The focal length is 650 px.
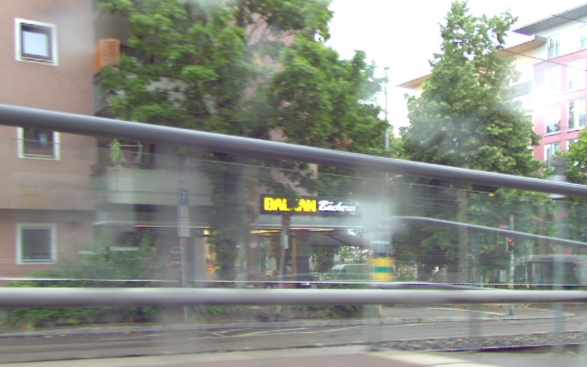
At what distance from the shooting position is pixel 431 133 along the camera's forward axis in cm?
3096

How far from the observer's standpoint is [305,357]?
376cm

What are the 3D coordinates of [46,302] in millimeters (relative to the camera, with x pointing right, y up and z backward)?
(-6029, -2784, -15266)

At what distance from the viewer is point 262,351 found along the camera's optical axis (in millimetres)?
3941

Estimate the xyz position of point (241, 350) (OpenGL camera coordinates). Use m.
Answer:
(-0.32, -0.99, -3.91)

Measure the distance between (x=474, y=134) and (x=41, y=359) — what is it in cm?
2513

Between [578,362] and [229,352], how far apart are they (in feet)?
6.59

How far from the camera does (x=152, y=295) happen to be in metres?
1.60

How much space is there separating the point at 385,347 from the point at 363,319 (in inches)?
9.4

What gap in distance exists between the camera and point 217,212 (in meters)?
18.7

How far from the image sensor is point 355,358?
3954mm

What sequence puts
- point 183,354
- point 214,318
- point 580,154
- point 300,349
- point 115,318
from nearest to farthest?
point 183,354
point 300,349
point 580,154
point 115,318
point 214,318

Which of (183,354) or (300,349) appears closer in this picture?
(183,354)

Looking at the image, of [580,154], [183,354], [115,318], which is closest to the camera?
[183,354]

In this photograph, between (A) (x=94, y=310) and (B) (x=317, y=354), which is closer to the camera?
(B) (x=317, y=354)

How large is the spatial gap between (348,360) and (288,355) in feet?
1.19

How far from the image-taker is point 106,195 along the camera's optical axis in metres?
18.8

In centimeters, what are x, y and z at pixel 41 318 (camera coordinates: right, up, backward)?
(-614, -313, -1518)

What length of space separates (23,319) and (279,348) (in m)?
12.8

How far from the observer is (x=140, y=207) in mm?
19989

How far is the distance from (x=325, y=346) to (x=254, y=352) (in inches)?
20.1

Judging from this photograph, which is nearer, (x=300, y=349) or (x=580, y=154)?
(x=300, y=349)

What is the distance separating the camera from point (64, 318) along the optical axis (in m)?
15.4
